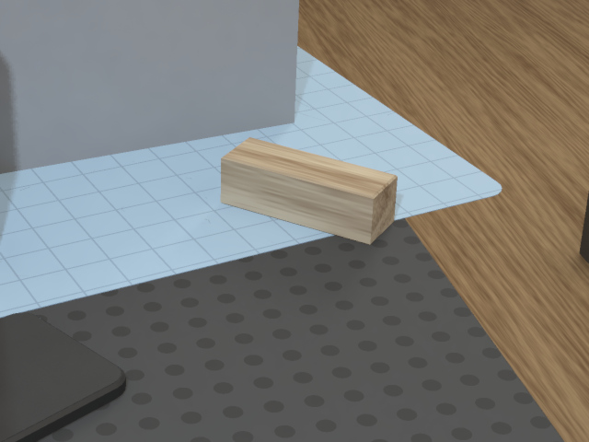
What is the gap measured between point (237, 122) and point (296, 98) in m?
0.063

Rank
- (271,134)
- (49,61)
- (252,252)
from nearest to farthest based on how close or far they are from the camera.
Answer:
(252,252)
(49,61)
(271,134)

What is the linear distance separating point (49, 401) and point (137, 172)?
22.5cm

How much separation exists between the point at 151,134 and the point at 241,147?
78 mm

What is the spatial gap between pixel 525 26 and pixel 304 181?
274.4cm

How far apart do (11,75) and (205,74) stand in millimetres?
112

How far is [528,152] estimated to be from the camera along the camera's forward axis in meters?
2.734

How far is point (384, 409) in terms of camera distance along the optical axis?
0.582 meters

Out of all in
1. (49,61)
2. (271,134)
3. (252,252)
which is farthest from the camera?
(271,134)

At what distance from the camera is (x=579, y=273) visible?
232.8cm

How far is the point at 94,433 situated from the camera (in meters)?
0.561

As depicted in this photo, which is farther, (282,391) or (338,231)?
(338,231)

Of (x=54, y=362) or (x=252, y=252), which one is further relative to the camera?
(x=252, y=252)

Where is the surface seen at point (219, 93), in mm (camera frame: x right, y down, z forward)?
(-43, -73, 798)

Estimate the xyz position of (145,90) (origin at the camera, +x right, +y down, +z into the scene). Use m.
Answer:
(-0.082, -0.072, 0.776)

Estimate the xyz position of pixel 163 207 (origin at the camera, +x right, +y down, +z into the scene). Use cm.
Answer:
(-6.9, -0.7, 73.1)

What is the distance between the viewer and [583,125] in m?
2.855

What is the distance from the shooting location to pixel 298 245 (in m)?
0.702

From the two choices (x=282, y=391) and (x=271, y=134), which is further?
(x=271, y=134)

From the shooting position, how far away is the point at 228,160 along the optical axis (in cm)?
72.2

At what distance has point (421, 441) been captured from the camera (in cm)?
56.4

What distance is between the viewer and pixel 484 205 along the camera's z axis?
8.296 feet

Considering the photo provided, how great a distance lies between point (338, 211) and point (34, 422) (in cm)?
21.3
